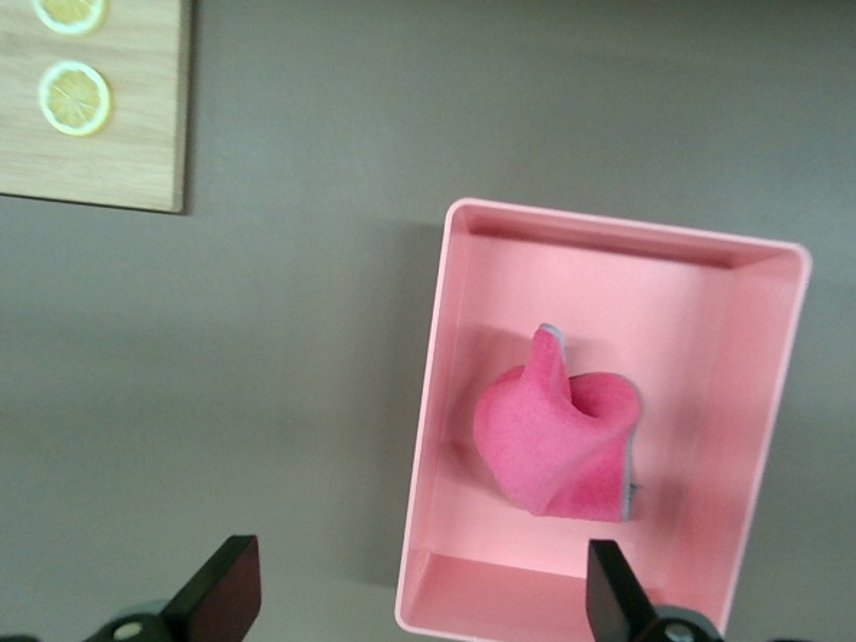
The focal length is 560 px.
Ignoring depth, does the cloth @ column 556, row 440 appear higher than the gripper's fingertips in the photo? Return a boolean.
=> True
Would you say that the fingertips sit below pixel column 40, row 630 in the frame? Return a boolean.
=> False
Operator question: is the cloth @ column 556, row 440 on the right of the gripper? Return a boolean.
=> True
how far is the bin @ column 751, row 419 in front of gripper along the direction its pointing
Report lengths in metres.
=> 0.244
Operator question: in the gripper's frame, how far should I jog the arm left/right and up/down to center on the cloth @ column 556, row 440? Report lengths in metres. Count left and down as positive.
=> [-0.083, 0.041]
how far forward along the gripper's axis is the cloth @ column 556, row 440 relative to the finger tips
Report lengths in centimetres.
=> 26.0
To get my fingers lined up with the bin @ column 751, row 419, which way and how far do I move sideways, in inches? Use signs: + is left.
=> -8.8
